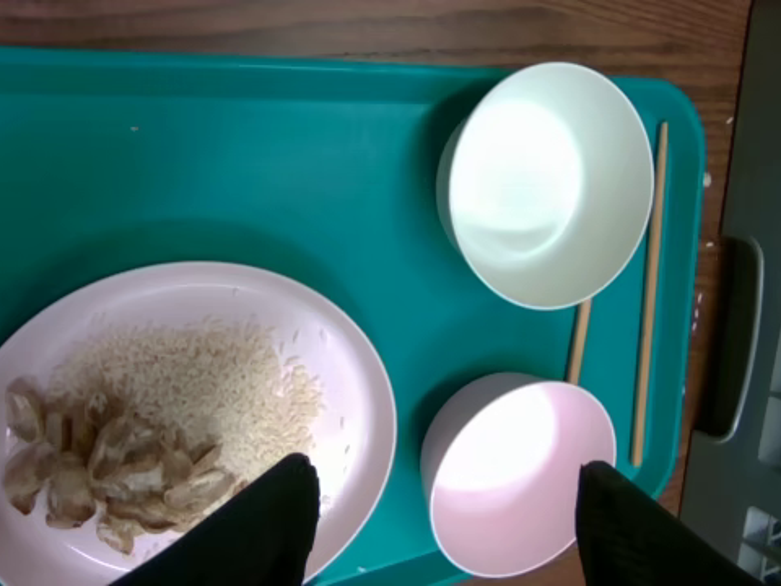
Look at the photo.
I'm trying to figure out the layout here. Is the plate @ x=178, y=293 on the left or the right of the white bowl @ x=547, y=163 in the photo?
Left.

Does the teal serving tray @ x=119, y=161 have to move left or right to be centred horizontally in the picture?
Right.

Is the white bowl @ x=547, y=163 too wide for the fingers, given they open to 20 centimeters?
No.

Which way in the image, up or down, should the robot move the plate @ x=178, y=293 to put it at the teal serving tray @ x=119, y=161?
Up.

